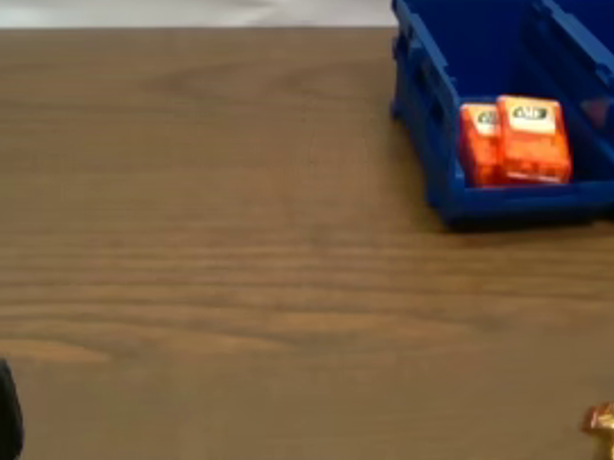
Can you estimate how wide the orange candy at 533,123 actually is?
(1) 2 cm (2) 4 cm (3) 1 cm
(2)

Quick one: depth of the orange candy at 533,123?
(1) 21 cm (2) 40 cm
(2)

